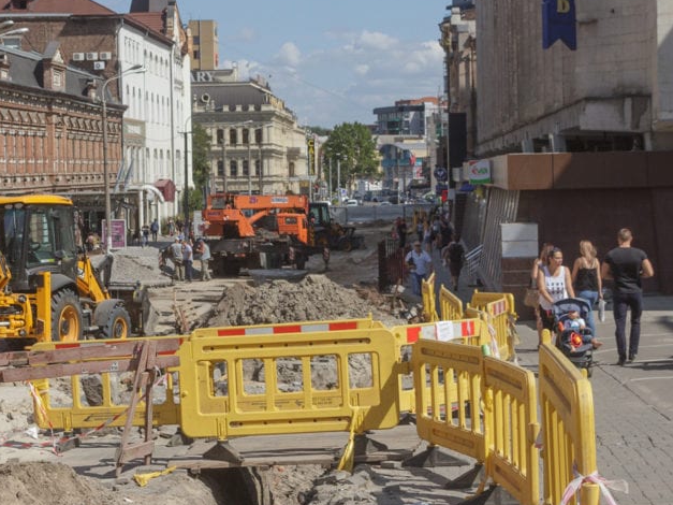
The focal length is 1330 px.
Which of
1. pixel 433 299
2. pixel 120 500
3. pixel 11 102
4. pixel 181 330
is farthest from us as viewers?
pixel 11 102

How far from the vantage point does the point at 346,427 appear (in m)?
11.9

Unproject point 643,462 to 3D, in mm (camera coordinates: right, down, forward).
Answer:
(2531, 1734, 11116)

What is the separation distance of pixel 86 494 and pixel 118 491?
1.67 ft

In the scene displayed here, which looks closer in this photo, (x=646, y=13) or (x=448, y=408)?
(x=448, y=408)

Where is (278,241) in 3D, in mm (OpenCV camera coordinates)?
(-2076, -402, 47722)

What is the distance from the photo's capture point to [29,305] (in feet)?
65.1

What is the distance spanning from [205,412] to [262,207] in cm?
3862

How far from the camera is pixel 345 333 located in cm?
1178

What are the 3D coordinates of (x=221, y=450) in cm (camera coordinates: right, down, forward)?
(-99, 171, 1149)

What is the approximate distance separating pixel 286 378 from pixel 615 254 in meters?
4.56

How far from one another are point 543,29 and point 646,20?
2.88 m

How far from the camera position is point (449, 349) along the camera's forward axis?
1085 cm

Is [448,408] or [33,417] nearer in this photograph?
[448,408]

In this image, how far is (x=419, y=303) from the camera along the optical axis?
28662 millimetres

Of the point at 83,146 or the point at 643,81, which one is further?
the point at 83,146

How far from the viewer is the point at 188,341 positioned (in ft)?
39.0

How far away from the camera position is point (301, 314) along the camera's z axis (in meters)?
26.0

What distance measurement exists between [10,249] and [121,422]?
794 cm

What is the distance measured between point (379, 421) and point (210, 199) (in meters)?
40.0

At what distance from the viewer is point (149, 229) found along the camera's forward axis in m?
74.4

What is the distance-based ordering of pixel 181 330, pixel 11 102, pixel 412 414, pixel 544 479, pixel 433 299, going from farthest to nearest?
pixel 11 102 > pixel 181 330 > pixel 433 299 > pixel 412 414 > pixel 544 479

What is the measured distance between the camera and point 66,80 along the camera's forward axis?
7594 centimetres
